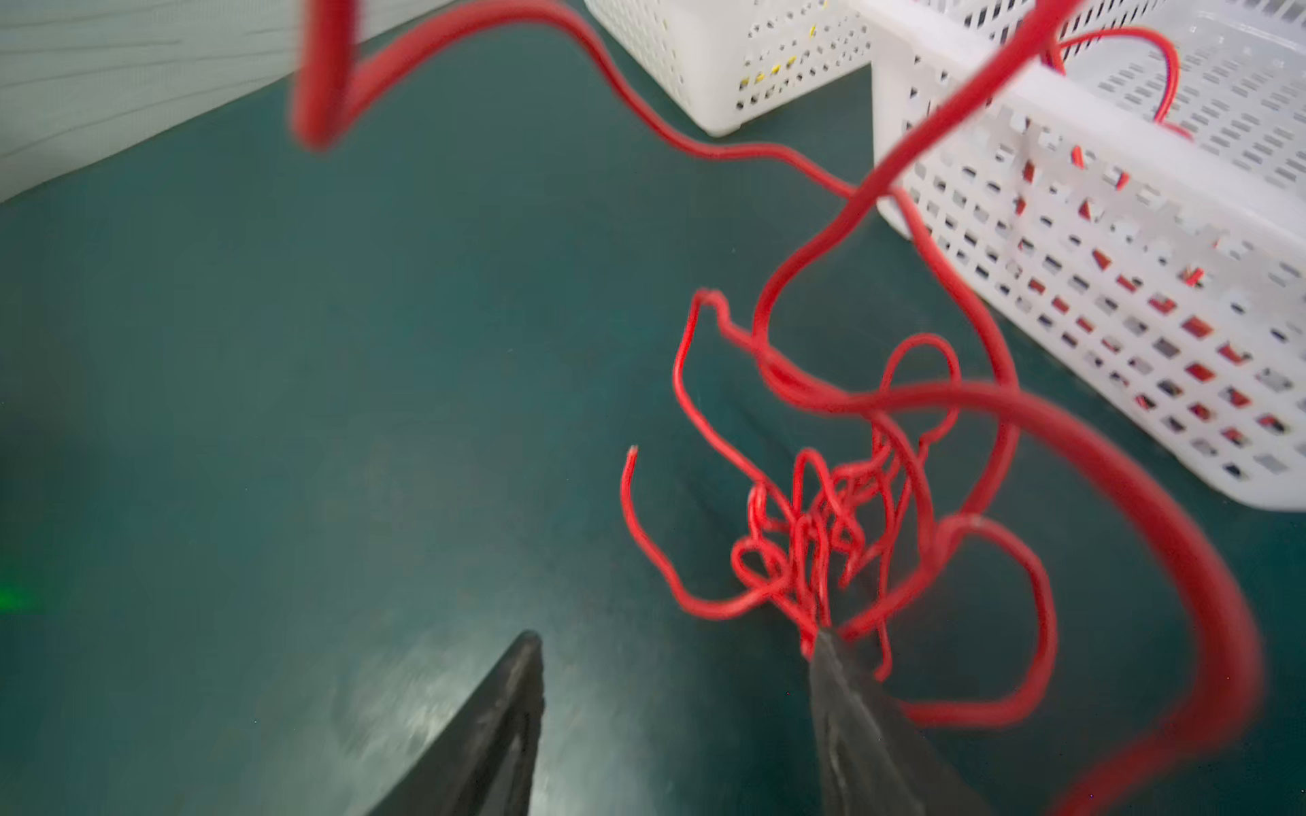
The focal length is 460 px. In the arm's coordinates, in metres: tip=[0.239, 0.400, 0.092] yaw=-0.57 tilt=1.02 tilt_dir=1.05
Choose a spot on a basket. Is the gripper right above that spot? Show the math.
Basket: pixel (1149, 276)
Spot straight below the gripper: (682, 672)
Gap right in the picture ≈ 0.164 m
Gap up in the picture ≈ 0.106 m
Picture right, in the arm's axes = (cos(yaw), sin(yaw)) = (cos(-0.57), sin(-0.57)) = (0.842, -0.540)
Picture up, in the arm's axes = (-sin(yaw), cos(yaw)) = (0.540, 0.842)
Move = gap right × picture right + gap up × picture up = 0.164 × (0.842, -0.540) + 0.106 × (0.540, 0.842) = (0.195, 0.001) m
Target = tip + move = (0.239, 0.400) + (0.195, 0.001) = (0.434, 0.401) m
Length of the move = √(0.195² + 0.001²) = 0.195 m
Lined up (within 0.02 m)? 0.195 ≥ 0.02, so no
